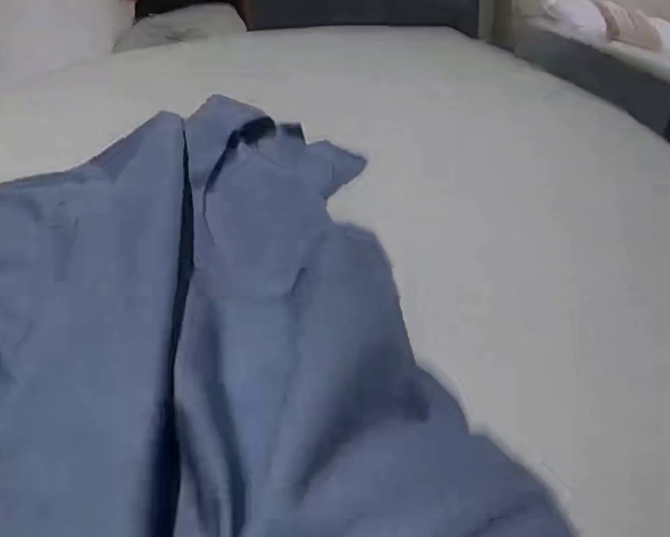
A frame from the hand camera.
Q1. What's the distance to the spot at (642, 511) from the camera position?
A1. ~15.9 centimeters.

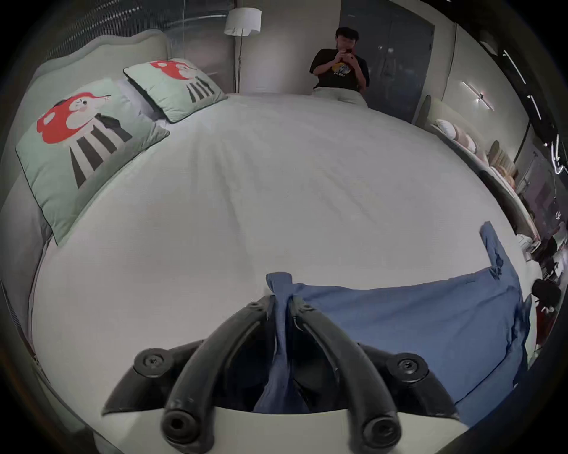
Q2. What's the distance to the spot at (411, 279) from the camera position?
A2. ~15.1 centimeters.

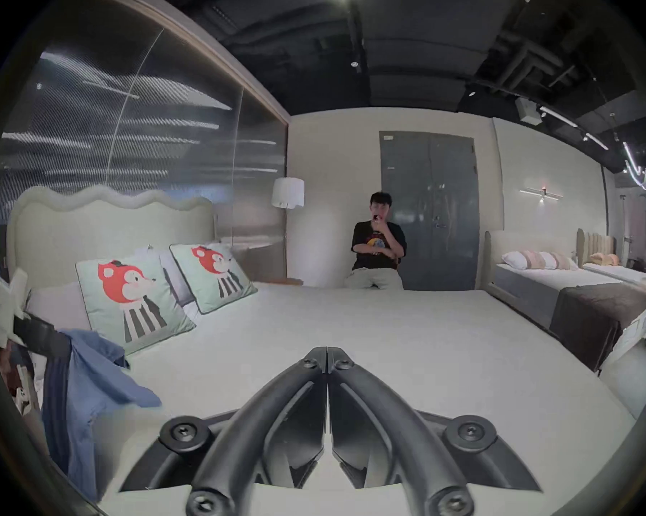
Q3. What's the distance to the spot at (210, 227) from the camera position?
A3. ~146.7 centimeters.

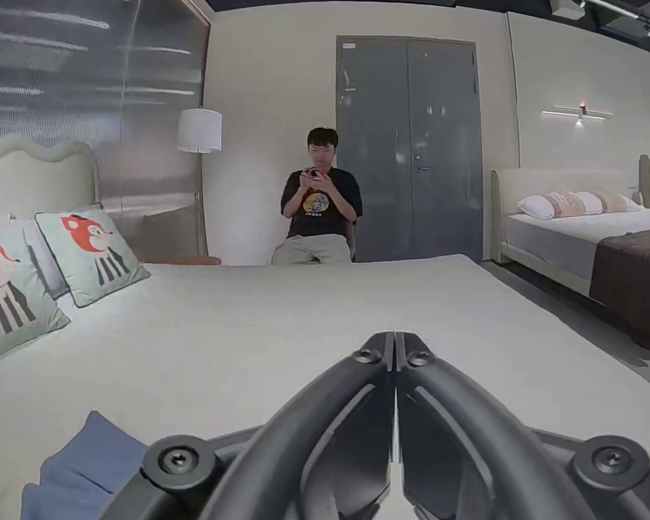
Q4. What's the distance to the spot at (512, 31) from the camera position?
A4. ~223.2 centimeters.

